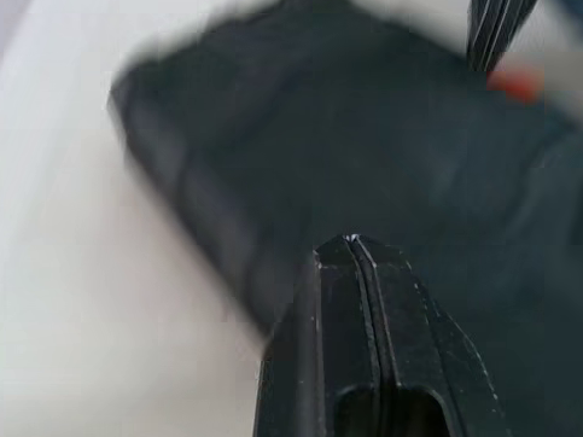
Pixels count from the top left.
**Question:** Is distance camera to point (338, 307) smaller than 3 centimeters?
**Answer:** no

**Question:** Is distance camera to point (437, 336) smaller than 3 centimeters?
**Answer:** no

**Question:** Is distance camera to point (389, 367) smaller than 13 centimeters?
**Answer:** yes

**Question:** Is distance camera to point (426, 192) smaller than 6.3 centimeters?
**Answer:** no

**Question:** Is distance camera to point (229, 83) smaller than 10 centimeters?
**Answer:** no

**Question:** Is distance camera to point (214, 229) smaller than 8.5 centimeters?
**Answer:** no

